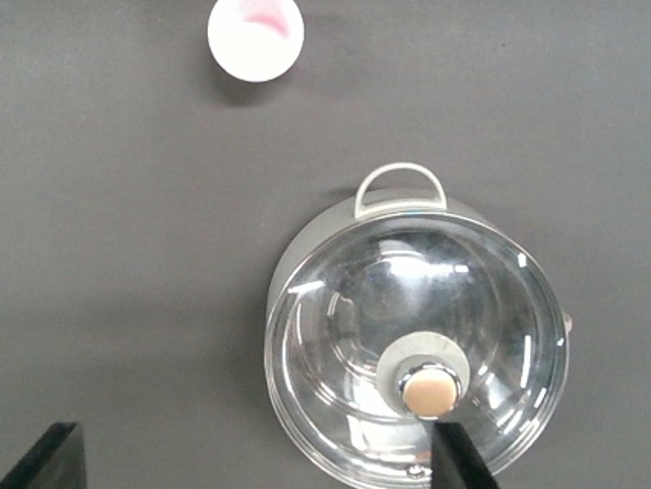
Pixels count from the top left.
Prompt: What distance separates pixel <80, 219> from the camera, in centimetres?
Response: Looks like 57 centimetres.

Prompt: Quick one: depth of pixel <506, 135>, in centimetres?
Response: Maybe 57 centimetres.

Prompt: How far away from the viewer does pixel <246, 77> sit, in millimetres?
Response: About 486 millimetres.

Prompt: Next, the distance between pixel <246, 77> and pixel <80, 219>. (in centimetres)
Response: Straight line: 23 centimetres.

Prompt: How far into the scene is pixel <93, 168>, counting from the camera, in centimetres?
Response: Pixel <93, 168> sits about 56 centimetres away.

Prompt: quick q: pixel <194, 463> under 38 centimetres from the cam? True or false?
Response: false

